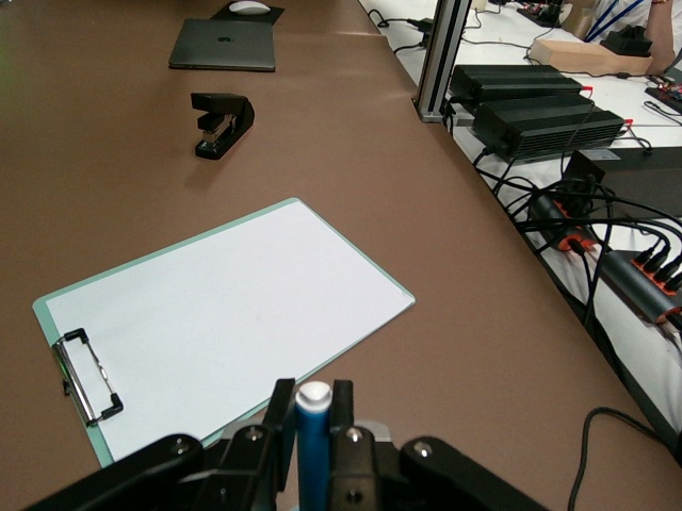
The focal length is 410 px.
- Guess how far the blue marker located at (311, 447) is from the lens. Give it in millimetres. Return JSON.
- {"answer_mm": 142}
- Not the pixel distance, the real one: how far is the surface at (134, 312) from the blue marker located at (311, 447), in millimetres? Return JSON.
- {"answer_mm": 312}
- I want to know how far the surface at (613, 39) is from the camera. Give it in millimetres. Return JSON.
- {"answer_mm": 1114}
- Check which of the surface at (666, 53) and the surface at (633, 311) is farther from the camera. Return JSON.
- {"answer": "surface at (666, 53)"}
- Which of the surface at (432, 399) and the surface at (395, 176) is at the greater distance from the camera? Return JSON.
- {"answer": "surface at (395, 176)"}
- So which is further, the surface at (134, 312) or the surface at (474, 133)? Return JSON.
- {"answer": "surface at (474, 133)"}
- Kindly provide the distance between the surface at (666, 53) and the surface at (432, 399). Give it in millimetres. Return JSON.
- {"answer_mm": 1294}
